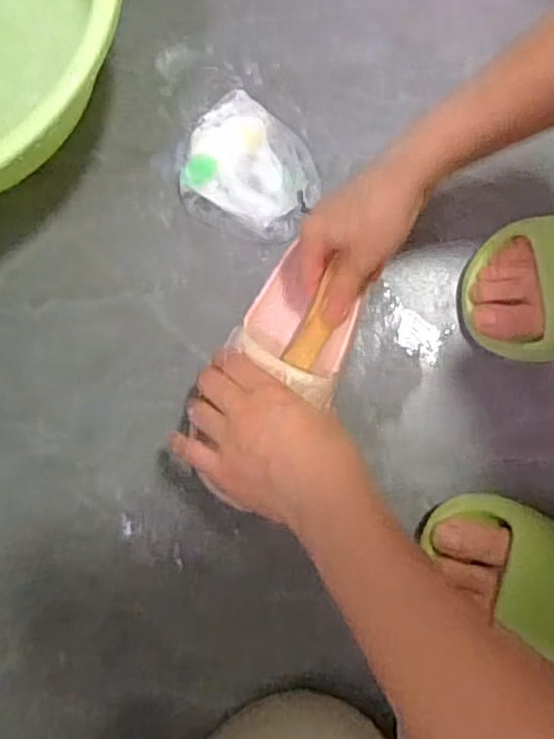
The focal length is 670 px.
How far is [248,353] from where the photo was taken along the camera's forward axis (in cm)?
49.9

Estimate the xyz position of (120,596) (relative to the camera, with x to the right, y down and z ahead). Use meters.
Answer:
(-0.114, 0.159, 0.545)

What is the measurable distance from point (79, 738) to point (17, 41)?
21.62 inches

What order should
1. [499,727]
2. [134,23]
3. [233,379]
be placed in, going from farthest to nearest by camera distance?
[134,23]
[233,379]
[499,727]

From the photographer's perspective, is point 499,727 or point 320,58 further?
point 320,58

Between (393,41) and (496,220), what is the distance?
0.635ft

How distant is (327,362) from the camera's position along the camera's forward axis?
524 millimetres

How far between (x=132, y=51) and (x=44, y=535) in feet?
1.370

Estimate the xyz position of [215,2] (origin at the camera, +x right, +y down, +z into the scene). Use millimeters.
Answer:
(-59, -351, 586)

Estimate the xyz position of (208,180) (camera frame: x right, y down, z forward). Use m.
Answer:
(-0.057, -0.163, 0.547)

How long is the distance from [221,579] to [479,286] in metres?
0.300

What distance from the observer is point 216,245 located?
22.34 inches

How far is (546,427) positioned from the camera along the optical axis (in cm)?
53.8

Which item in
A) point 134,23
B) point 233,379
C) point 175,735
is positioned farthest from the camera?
point 134,23

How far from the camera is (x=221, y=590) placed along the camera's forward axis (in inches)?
21.46

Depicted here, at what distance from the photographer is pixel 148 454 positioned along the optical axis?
0.560 meters

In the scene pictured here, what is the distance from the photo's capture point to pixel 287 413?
1.481 feet

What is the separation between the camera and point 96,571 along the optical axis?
54.7 cm

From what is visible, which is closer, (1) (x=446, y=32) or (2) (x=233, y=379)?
(2) (x=233, y=379)

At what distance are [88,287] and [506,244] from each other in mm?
345

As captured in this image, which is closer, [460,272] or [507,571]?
[507,571]

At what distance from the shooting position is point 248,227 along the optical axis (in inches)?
22.04

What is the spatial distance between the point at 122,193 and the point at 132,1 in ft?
0.627
